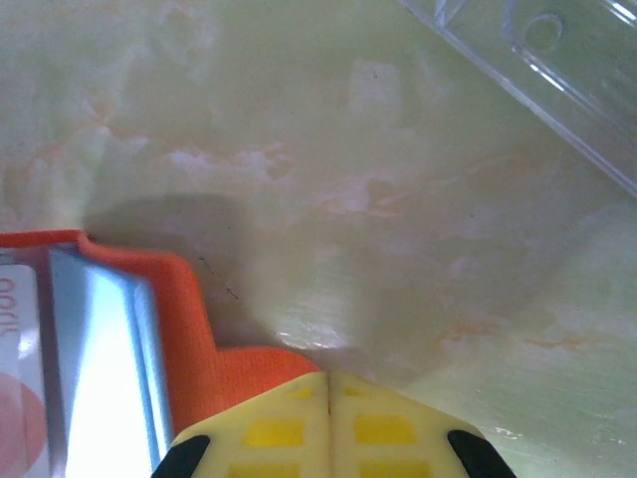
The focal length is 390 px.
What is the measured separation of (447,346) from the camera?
0.10m

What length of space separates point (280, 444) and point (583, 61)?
3.69 inches

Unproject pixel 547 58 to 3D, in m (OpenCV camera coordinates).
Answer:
(0.048, -0.038, 0.080)

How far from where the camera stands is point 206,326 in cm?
11.5

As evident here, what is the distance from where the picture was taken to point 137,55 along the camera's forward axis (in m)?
0.12

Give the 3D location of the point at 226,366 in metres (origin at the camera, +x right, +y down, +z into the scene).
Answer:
(-0.028, 0.037, 0.112)

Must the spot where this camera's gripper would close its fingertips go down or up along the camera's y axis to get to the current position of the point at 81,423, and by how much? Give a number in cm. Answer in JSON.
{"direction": "down", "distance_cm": 2.8}

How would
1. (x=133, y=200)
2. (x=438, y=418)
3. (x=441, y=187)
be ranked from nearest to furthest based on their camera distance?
(x=438, y=418), (x=441, y=187), (x=133, y=200)

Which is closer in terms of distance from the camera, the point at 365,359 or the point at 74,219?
the point at 365,359

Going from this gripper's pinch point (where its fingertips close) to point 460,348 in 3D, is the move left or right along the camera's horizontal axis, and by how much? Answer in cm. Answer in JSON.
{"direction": "right", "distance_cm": 3.3}

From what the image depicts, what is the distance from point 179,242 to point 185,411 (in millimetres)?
50

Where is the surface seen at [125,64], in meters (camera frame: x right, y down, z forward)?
(-0.061, -0.055, 0.120)

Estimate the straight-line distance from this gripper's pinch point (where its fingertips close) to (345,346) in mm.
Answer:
16

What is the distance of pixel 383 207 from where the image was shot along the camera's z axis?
0.10 m

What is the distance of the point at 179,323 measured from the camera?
0.367ft

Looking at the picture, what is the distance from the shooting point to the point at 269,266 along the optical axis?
0.366ft

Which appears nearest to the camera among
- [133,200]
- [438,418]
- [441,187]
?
[438,418]

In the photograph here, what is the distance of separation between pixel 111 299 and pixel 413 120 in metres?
0.10

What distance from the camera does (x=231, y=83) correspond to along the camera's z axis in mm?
108

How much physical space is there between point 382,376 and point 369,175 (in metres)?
0.05

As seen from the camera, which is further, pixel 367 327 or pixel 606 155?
pixel 367 327

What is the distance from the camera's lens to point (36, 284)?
0.13m

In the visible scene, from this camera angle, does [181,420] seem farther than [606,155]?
Yes

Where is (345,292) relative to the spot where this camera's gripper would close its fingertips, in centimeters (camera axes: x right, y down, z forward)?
(0.5, -2.2, 1.1)

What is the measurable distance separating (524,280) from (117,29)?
5.38 inches

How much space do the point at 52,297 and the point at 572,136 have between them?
16.1cm

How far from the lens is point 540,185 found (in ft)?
0.28
